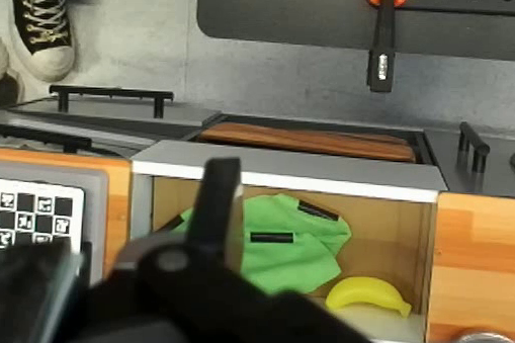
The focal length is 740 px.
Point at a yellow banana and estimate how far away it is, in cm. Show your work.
Location: (372, 290)
Opposite edges: (330, 290), (403, 299)
Size in the image = sqrt((403 - 330)^2 + (299 - 290)^2) = 74 px
True size ≈ 8.5 cm
Depth = focal length * true size / size in the image = 740 * 8.5 / 74 = 85.0 cm
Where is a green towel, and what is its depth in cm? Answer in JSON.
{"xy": [291, 263], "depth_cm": 84.7}
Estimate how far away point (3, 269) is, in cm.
10.6
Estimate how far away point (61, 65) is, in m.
1.343
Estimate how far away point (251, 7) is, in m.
0.623
